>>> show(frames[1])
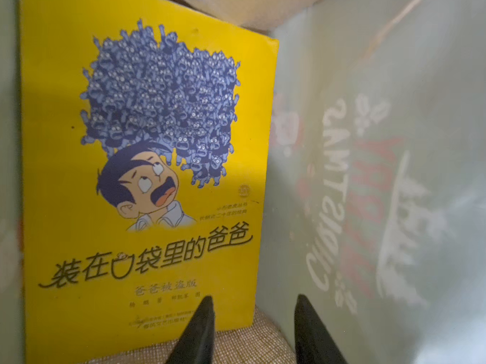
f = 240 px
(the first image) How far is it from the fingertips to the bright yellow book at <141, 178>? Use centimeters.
10
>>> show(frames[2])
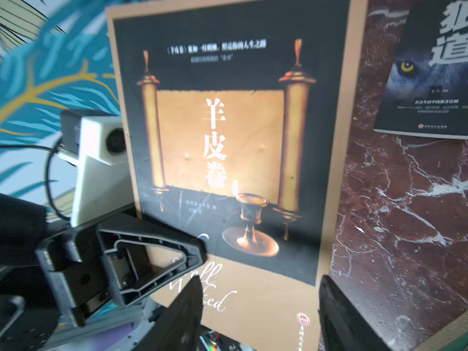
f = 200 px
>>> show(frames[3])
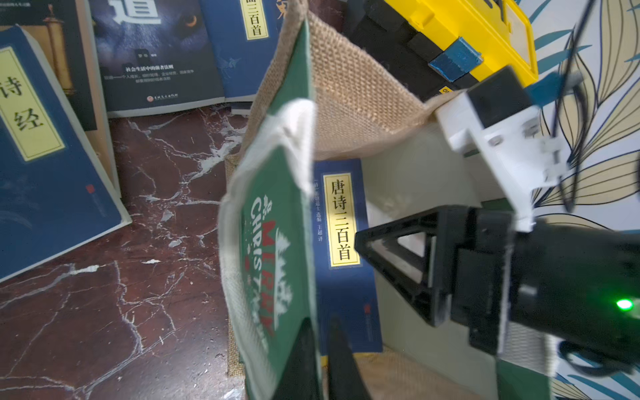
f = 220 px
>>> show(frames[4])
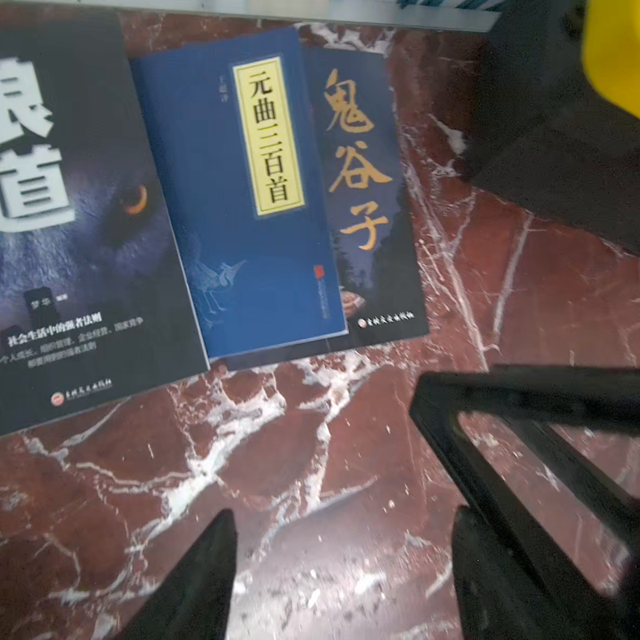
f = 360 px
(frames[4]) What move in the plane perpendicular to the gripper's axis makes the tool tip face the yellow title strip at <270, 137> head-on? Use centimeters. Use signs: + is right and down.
[-5, -8]
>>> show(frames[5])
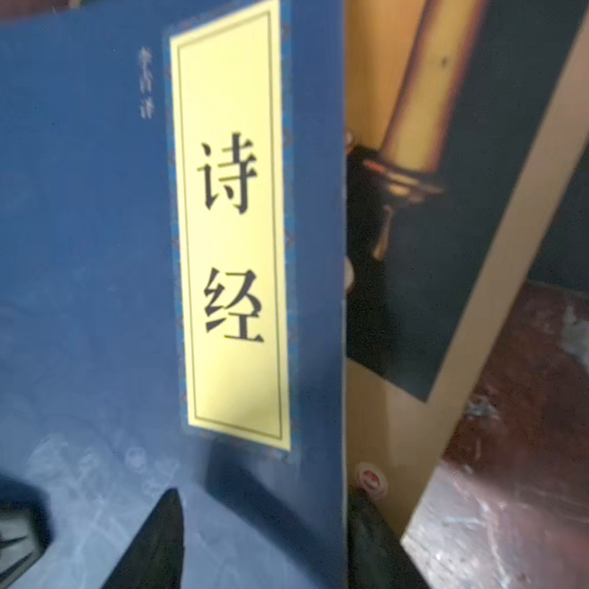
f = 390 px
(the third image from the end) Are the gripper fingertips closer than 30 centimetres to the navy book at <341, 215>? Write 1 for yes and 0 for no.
1
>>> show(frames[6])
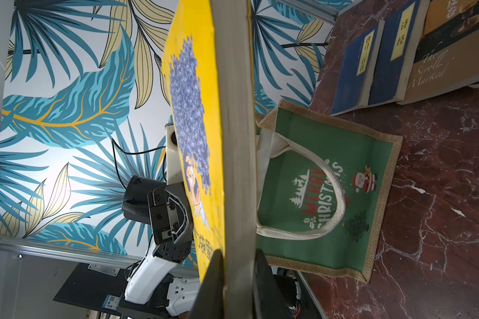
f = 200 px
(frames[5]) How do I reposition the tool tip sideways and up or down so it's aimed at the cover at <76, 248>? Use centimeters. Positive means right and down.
[-6, -5]
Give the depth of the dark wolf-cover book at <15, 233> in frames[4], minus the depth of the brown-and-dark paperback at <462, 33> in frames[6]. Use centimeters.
-8
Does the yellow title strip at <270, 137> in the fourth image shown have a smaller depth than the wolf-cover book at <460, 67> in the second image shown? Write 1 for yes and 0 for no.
1
